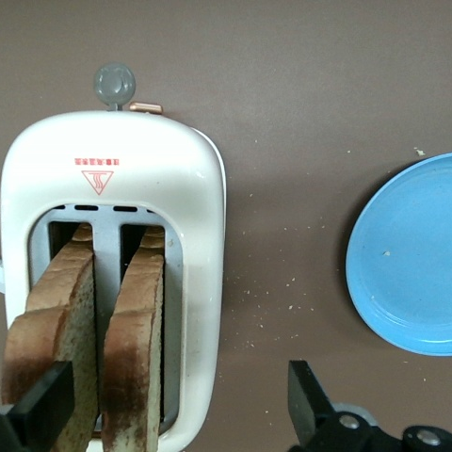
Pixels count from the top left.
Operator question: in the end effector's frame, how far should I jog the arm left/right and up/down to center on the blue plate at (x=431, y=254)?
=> To center the blue plate at (x=431, y=254) on the tool axis, the gripper moves 23.3 cm to the right and 2.1 cm up.
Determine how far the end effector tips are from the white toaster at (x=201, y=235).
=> About 7.1 cm from the white toaster at (x=201, y=235).
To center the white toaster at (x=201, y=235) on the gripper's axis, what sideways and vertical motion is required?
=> Shift 0.9 cm to the right and 5.6 cm up.
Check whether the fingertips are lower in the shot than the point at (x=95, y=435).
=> No.
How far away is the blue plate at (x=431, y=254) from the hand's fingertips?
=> Roughly 30.5 cm.
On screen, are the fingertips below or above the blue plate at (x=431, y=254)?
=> The fingertips appear below the blue plate at (x=431, y=254) in the shot.
